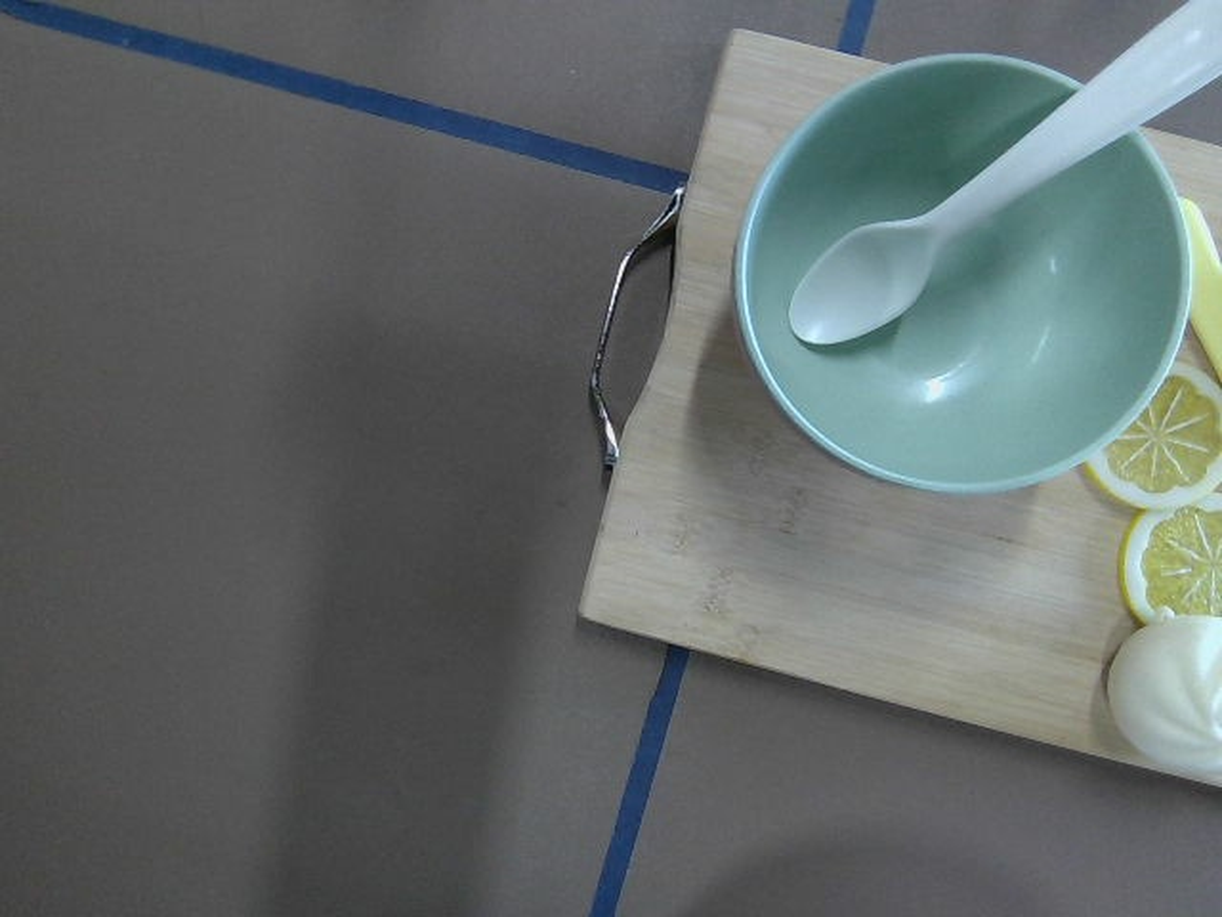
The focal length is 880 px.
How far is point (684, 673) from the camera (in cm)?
35.6
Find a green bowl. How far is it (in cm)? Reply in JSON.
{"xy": [1037, 342], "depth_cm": 30.9}
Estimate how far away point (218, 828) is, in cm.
36.1
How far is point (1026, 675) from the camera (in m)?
0.344
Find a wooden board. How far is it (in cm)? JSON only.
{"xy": [974, 610], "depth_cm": 34.4}
